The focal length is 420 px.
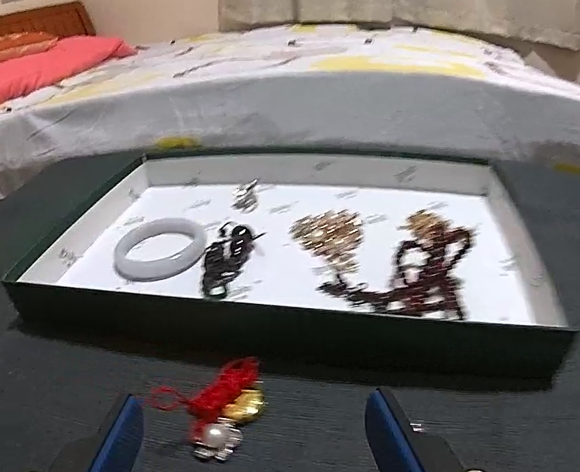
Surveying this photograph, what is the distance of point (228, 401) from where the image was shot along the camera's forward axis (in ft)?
0.563

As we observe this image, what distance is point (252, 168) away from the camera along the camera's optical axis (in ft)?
1.240

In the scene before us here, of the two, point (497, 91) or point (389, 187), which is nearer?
point (389, 187)

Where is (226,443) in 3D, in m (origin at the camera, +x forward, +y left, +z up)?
(0.157, 0.025, -0.085)

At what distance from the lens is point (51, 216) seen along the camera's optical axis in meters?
0.383

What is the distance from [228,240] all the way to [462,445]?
19.6 centimetres

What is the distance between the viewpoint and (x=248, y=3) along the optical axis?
1.735 metres

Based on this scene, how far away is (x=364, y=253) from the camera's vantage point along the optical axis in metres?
0.276

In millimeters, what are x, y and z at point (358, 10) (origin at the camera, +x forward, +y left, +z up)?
(1641, -315, 1000)

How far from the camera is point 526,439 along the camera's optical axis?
5.83 inches

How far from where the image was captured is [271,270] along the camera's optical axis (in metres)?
0.266

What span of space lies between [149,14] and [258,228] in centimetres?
210.0

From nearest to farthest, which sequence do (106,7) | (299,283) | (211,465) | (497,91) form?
(211,465) → (299,283) → (497,91) → (106,7)

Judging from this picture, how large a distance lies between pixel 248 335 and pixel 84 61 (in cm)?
152.9

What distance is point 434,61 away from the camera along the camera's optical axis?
631mm

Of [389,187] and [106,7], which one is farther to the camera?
[106,7]

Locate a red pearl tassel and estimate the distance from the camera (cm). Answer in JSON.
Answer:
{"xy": [221, 417], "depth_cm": 16.6}

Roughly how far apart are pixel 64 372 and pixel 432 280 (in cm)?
21.7
